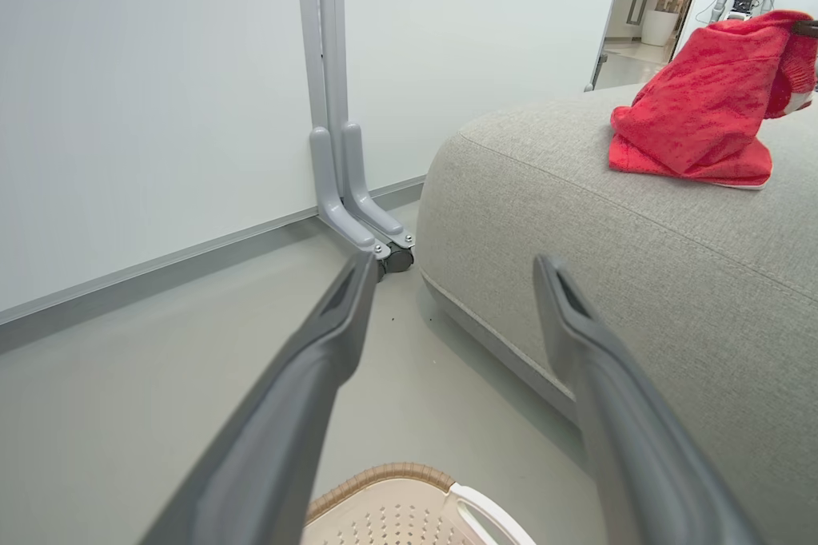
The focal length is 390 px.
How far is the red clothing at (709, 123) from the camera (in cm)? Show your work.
True span ≈ 14.6 cm
Edge pixels: (701, 180), (724, 20)
Span in the image = √((724 − 701)² + (180 − 20)²) = 162 px
Distance = focal length × true span / span in the image = 390 × 14.6 / 162 = 35.1 cm
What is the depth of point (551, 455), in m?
0.490
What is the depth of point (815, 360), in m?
0.267
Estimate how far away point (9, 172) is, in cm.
43.8
